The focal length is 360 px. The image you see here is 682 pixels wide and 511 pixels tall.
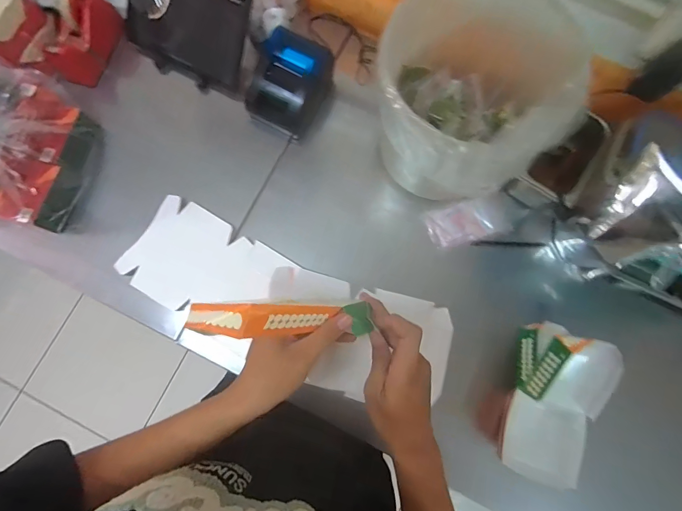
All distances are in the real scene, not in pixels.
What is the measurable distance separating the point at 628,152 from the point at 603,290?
415 mm

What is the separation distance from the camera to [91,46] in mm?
683

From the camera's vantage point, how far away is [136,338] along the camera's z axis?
5.244ft

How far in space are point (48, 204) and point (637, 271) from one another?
0.970m

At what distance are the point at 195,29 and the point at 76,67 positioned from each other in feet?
0.775

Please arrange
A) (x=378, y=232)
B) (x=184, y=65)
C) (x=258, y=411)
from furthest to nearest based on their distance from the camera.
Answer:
(x=378, y=232)
(x=184, y=65)
(x=258, y=411)

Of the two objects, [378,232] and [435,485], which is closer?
[435,485]

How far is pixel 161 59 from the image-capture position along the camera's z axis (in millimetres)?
708

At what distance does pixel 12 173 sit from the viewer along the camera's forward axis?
1.902 feet

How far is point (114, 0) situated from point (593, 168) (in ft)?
3.211

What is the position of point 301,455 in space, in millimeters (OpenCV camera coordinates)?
(-62, 315, 565)

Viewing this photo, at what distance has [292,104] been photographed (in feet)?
2.117

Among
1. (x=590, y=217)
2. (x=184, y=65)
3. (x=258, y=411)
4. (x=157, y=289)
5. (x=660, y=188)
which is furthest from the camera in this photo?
(x=184, y=65)

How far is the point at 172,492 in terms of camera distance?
26.7 cm

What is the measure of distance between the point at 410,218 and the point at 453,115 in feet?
0.959

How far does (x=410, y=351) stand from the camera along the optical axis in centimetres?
35.0

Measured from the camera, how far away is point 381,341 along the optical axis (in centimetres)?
36.9

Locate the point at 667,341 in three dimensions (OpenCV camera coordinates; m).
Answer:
(0.653, 0.172, 0.710)

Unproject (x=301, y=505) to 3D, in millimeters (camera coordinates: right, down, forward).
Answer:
(-34, 222, 319)

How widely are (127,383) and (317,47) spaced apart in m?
1.585

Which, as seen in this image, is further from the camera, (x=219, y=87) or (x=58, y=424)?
(x=58, y=424)

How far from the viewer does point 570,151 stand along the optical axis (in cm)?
63.8
